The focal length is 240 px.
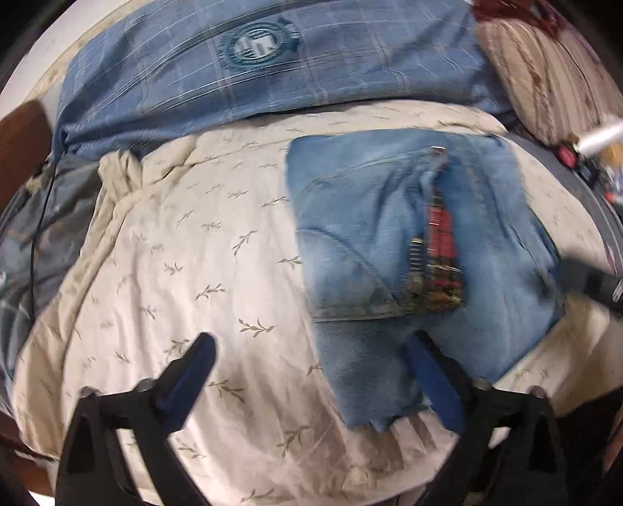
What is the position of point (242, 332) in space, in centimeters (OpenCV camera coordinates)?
(-4.6, 4.4, 15.2)

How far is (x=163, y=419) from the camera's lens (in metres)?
0.05

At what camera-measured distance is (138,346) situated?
152 millimetres

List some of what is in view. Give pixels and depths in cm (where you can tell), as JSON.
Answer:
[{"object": "striped beige cushion", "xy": [545, 74]}, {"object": "round crest", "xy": [257, 46]}, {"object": "cable", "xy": [39, 227]}, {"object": "cream leaf-print bedsheet", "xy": [187, 249], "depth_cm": 20.5}, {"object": "light-blue jeans", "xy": [393, 249], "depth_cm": 11.0}]

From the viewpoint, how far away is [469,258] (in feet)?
0.32

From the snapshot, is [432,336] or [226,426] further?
[226,426]

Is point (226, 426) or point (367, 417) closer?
point (367, 417)

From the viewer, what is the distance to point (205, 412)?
0.12 metres

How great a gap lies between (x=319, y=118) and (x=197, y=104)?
0.719ft

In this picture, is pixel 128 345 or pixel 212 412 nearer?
pixel 212 412

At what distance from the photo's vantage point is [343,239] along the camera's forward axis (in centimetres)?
12.5

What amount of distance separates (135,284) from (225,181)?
163 mm

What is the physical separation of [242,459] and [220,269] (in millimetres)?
143

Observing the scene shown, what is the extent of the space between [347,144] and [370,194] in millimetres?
71

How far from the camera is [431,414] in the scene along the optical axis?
113 mm

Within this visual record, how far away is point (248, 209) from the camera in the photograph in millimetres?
222

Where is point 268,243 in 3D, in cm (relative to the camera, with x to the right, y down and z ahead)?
(-3.4, -1.9, 19.1)

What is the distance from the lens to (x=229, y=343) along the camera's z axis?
0.490 feet
